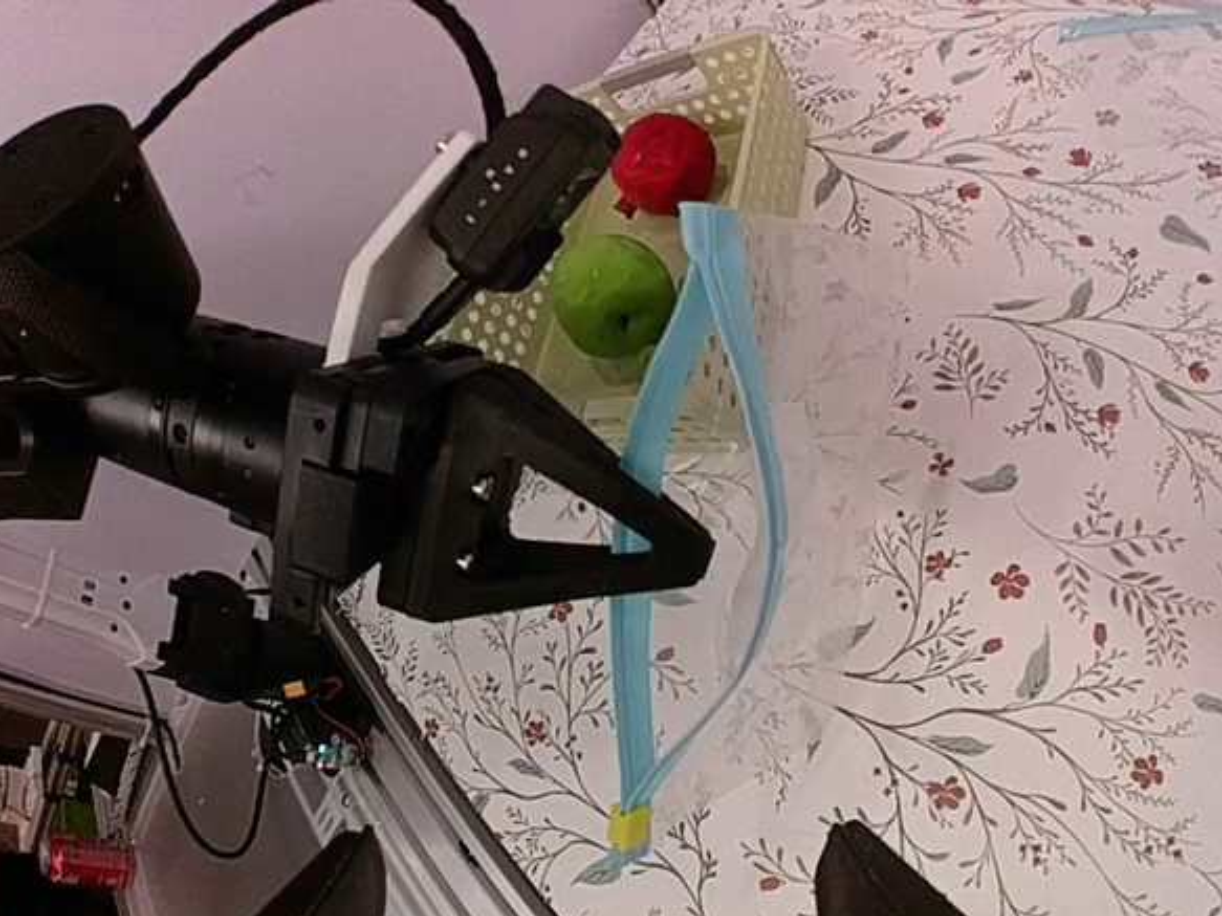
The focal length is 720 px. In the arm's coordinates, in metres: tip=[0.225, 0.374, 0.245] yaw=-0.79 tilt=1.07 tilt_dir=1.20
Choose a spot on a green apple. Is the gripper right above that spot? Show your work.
Green apple: at (613, 288)
Going straight down, the gripper lands at: (929, 824)
Offset right in the image: about -0.105 m
Offset up in the image: about 0.301 m
Image right, in the arm's axes = (cos(yaw), sin(yaw)) = (cos(-0.79), sin(-0.79)) = (0.704, -0.710)
Image up, in the arm's axes = (-sin(yaw), cos(yaw)) = (0.710, 0.704)
Move = offset right * image right + offset up * image up = -0.105 * (0.704, -0.710) + 0.301 * (0.710, 0.704) = (0.140, 0.286) m
Target = tip + move = (0.225, 0.374) + (0.140, 0.286) = (0.365, 0.660) m
Length of the move = sqrt(0.140^2 + 0.286^2) = 0.318 m
Lined up (within 0.02 m)? 0.318 >= 0.02, so no
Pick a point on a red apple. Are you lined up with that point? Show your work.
Red apple: at (663, 168)
Going straight down, the gripper lands at: (929, 824)
Offset right in the image: about -0.067 m
Offset up in the image: about 0.403 m
Image right, in the arm's axes = (cos(yaw), sin(yaw)) = (cos(-0.79), sin(-0.79)) = (0.704, -0.710)
Image up, in the arm's axes = (-sin(yaw), cos(yaw)) = (0.710, 0.704)
Move = offset right * image right + offset up * image up = -0.067 * (0.704, -0.710) + 0.403 * (0.710, 0.704) = (0.239, 0.331) m
Target = tip + move = (0.225, 0.374) + (0.239, 0.331) = (0.464, 0.705) m
Length of the move = sqrt(0.239^2 + 0.331^2) = 0.408 m
Lined up (within 0.02 m)? 0.408 >= 0.02, so no
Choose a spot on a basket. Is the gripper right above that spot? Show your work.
Basket: at (757, 95)
Going straight down, the gripper lands at: (929, 824)
Offset right in the image: about 0.017 m, ignoring height (the point only appears left of the landing spot because of the viewpoint)
Offset up in the image: about 0.385 m
Image right, in the arm's axes = (cos(yaw), sin(yaw)) = (cos(-0.79), sin(-0.79)) = (0.704, -0.710)
Image up, in the arm's axes = (-sin(yaw), cos(yaw)) = (0.710, 0.704)
Move = offset right * image right + offset up * image up = 0.017 * (0.704, -0.710) + 0.385 * (0.710, 0.704) = (0.285, 0.259) m
Target = tip + move = (0.225, 0.374) + (0.285, 0.259) = (0.510, 0.633) m
Length of the move = sqrt(0.285^2 + 0.259^2) = 0.385 m
Lined up (within 0.02 m)? 0.385 >= 0.02, so no
